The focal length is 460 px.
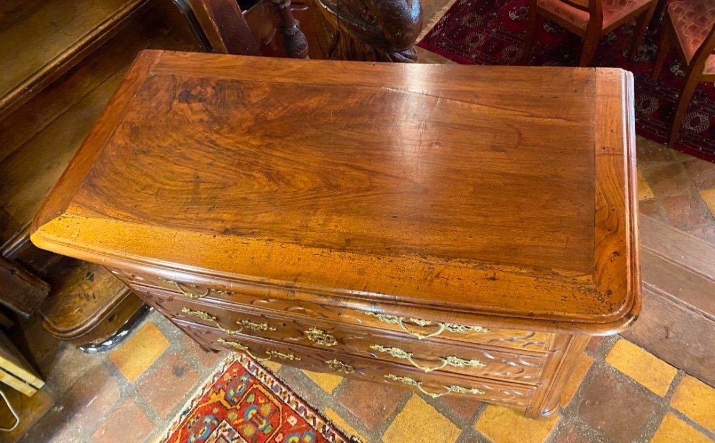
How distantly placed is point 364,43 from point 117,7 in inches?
36.7

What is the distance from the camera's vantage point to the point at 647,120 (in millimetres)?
2037

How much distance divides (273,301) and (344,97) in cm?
48

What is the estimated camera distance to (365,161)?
3.09ft

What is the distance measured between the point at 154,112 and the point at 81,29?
597 millimetres

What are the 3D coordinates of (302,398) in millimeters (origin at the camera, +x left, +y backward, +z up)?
(183, -1533, -593)

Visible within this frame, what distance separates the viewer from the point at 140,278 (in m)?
1.09

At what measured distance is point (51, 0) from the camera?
150cm

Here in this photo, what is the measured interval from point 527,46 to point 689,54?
2.34ft

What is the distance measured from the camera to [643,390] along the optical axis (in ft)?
4.60

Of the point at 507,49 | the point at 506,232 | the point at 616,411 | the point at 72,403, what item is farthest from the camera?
the point at 507,49

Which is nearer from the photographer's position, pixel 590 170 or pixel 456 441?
pixel 590 170

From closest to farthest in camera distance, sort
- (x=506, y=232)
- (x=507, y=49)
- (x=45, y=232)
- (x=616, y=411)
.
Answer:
(x=506, y=232) → (x=45, y=232) → (x=616, y=411) → (x=507, y=49)

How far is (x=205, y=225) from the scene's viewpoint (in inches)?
35.4

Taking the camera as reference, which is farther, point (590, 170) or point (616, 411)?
point (616, 411)

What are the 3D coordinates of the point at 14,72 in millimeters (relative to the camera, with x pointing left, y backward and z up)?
(994, -1325, 432)

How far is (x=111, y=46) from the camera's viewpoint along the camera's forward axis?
5.43 ft

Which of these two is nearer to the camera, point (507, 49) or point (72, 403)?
point (72, 403)

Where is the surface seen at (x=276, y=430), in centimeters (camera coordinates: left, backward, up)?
(26, -147, -67)

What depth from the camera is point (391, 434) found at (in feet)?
4.71

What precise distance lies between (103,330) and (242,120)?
112cm

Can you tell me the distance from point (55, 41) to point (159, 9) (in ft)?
1.29

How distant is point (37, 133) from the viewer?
156 cm
